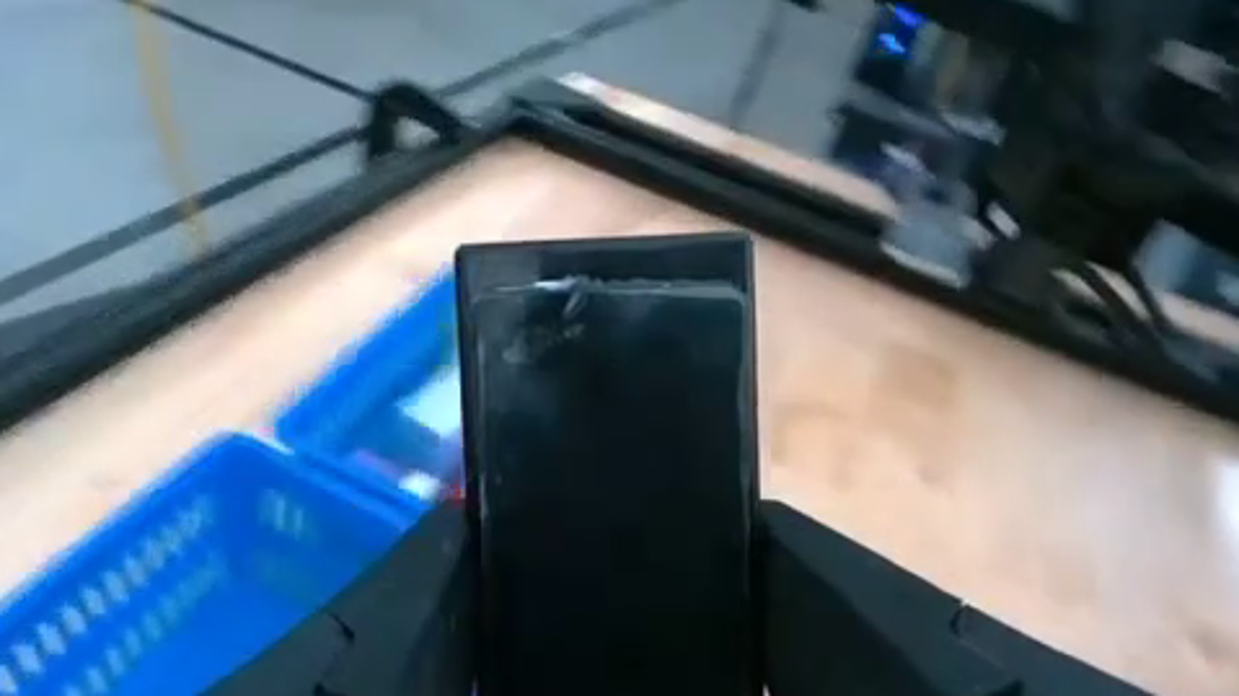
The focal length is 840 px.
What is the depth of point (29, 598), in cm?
21.5
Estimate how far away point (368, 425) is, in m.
0.323
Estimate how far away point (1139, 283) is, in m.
0.553
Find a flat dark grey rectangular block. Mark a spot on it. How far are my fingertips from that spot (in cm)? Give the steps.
Where the fingertips would meet: at (607, 531), depth ≈ 11.0 cm
Flat dark grey rectangular block: at (616, 492), depth ≈ 9.6 cm
Forward = object depth - fingertip depth = 9.6 - 11.0 = -1.4 cm
Right of the fingertips ≈ 0.0 cm
Down from the fingertips ≈ -0.7 cm
Total distance = √(forward² + right² + down²) = √((-1.4)² + 0.0² + (-0.7)²) = 1.6 cm
